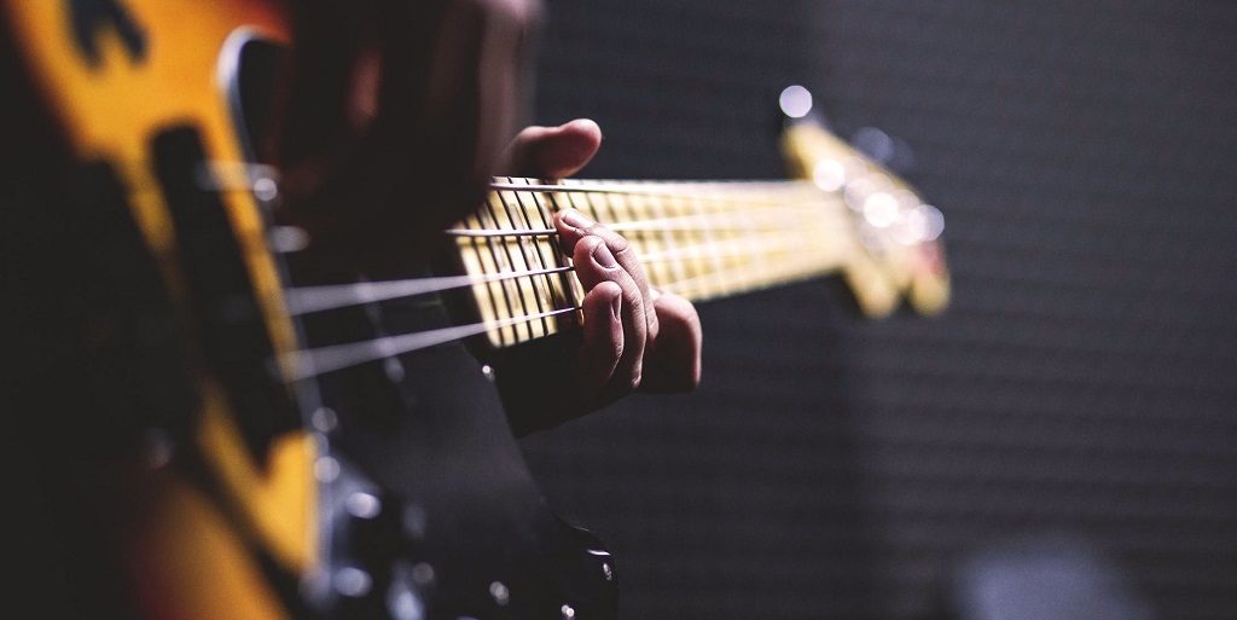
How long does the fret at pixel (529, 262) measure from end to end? 0.054 metres
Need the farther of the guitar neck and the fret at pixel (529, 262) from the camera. the guitar neck
